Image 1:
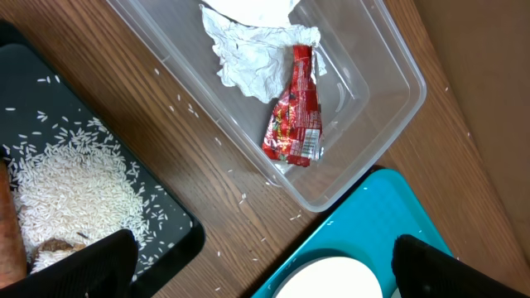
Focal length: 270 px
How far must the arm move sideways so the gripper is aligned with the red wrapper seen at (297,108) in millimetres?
37 millimeters to the right.
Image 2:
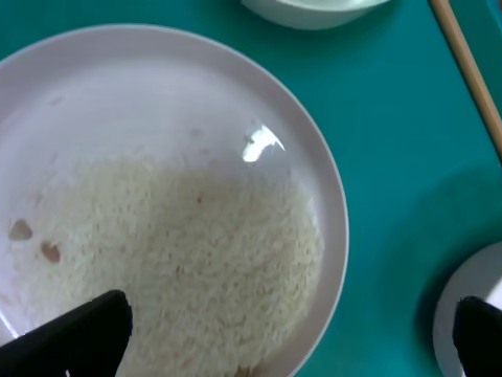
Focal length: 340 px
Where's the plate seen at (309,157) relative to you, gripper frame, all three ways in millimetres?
8 millimeters to the right, 12 millimeters up and 88 millimeters forward.
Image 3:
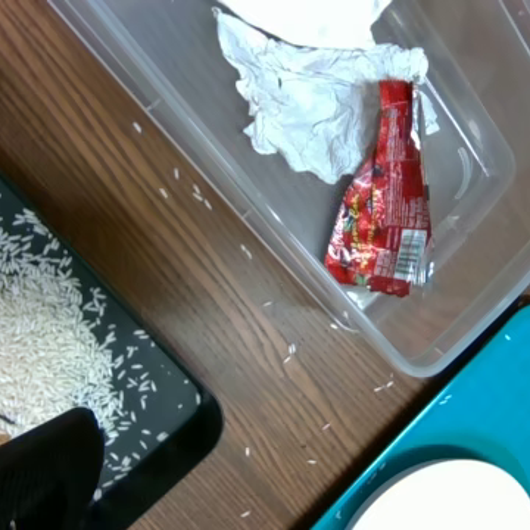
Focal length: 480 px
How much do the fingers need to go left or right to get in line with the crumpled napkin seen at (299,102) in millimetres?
19 millimeters to the left.
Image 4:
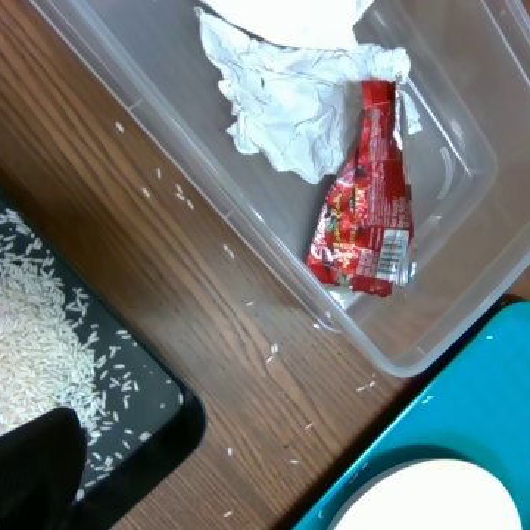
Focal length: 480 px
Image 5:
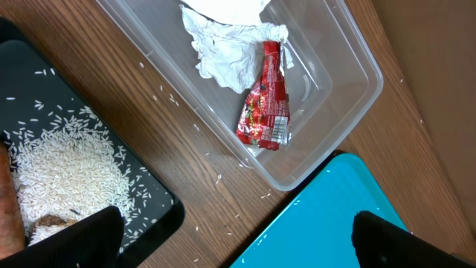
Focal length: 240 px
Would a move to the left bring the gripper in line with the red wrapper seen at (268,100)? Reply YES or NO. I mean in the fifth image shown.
NO.
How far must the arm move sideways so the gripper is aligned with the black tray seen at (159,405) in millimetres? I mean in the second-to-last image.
96 millimeters to the left.
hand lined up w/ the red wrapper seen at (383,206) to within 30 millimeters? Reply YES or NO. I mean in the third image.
NO.
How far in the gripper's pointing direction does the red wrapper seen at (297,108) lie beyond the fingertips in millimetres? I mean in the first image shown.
Around 229 millimeters.
